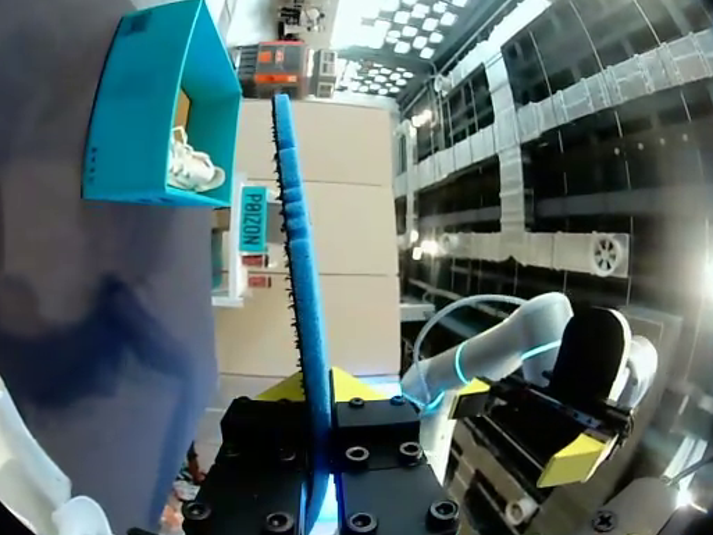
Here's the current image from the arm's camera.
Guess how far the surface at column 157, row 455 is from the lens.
approximately 42 cm
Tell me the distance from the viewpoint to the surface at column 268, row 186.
approximately 231 cm
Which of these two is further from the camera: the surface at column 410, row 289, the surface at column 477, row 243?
the surface at column 410, row 289
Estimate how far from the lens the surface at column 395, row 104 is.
approximately 733 cm
